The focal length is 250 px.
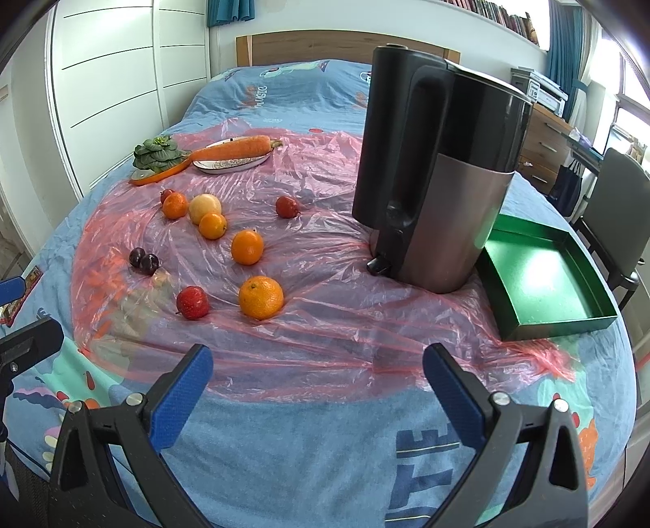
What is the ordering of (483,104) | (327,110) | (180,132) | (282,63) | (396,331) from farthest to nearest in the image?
1. (282,63)
2. (327,110)
3. (180,132)
4. (396,331)
5. (483,104)

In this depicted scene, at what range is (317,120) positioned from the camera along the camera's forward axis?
0.740 m

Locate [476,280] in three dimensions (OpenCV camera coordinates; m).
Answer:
(0.209, 0.009, 0.281)

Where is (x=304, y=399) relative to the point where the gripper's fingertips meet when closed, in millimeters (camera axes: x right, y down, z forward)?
(-12, 65, 55)

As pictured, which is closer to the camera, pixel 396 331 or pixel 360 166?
pixel 360 166

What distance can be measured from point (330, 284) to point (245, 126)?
0.597 metres

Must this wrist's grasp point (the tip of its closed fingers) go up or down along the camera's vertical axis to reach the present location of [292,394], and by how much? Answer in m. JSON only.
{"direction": "down", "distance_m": 0.063}

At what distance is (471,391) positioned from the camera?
66 millimetres

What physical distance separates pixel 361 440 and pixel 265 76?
1.450 m

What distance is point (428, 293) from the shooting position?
0.254m

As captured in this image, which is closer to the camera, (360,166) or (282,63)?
(360,166)

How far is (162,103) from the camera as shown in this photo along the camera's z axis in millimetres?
1010

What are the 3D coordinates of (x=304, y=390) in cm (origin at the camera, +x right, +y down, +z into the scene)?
(-1.0, 9.7, 18.9)

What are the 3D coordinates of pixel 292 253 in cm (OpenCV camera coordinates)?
(-3.0, -2.3, 29.8)

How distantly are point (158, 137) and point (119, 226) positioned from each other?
0.284m

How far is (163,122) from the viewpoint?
108.3 centimetres

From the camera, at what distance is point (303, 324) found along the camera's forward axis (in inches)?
9.11

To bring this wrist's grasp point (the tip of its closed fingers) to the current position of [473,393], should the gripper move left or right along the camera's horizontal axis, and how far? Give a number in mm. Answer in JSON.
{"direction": "right", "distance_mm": 52}

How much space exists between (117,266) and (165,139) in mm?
377

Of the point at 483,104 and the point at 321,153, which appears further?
the point at 321,153

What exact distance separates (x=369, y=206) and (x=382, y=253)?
0.322 feet

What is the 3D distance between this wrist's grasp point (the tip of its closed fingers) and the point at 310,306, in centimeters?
11.5

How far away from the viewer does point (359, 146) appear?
1.716ft

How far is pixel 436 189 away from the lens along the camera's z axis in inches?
7.51

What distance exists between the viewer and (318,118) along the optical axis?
0.756m

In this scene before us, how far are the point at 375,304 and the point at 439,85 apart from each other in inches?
8.11

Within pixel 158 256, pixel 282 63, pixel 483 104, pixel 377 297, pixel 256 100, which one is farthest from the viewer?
pixel 282 63
